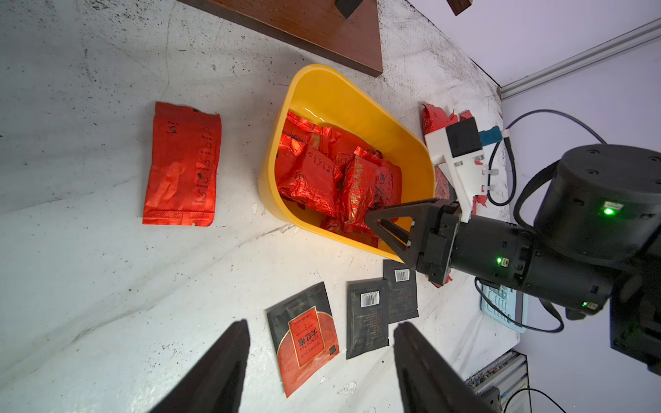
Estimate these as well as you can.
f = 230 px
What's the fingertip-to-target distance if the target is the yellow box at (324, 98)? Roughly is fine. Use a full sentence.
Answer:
Distance from the claw tips to the yellow box is estimated at 245 mm.
